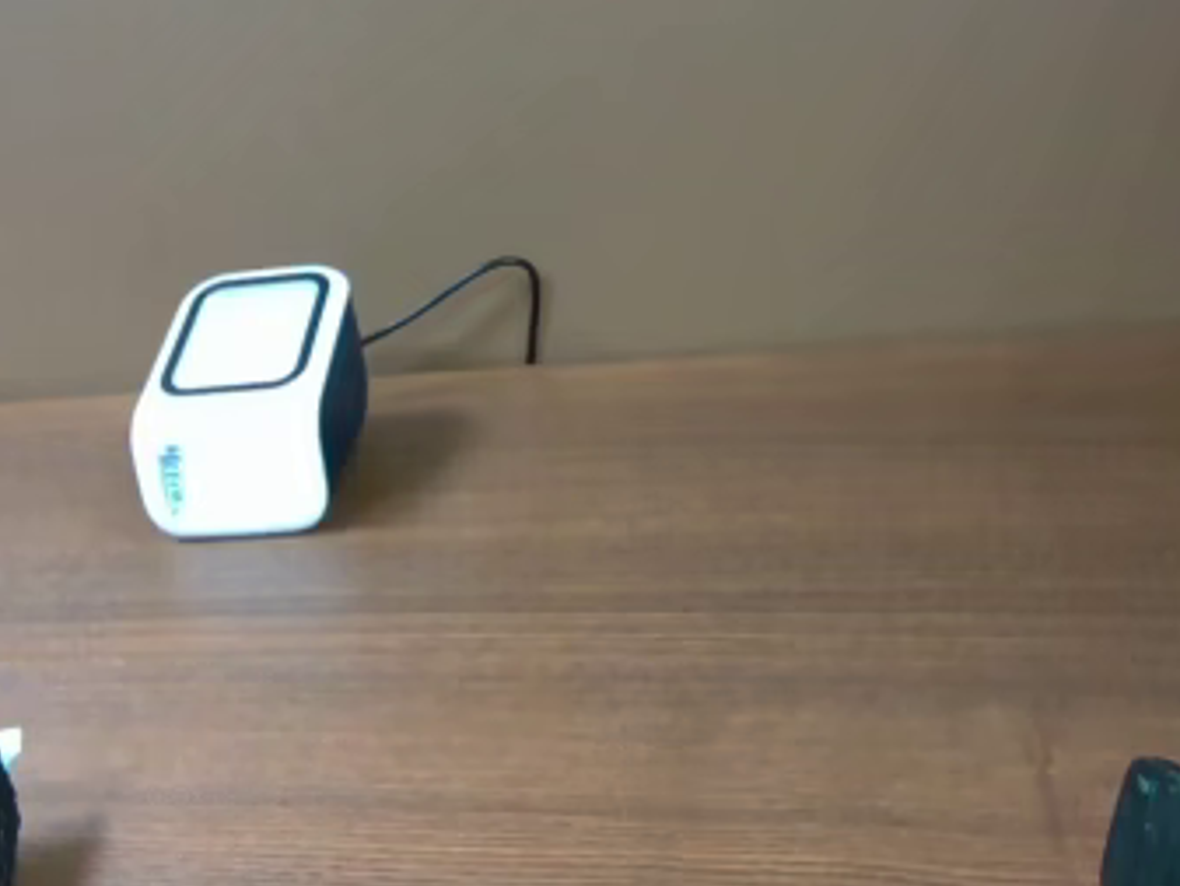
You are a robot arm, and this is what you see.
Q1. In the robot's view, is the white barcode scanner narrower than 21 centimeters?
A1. yes

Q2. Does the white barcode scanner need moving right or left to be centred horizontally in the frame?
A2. right

